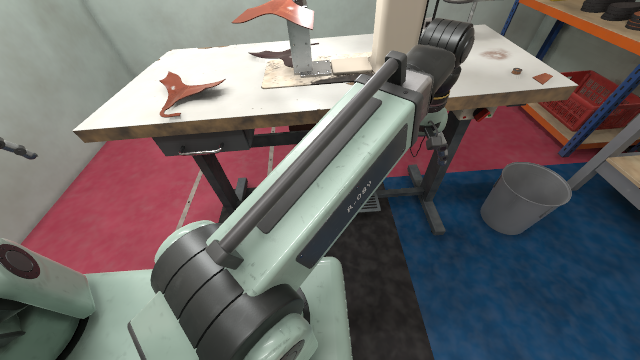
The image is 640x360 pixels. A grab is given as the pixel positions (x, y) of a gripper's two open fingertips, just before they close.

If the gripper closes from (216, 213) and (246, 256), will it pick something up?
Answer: No

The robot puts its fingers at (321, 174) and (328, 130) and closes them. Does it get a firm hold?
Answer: No

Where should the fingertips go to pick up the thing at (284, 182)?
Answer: [[308, 138], [343, 165]]

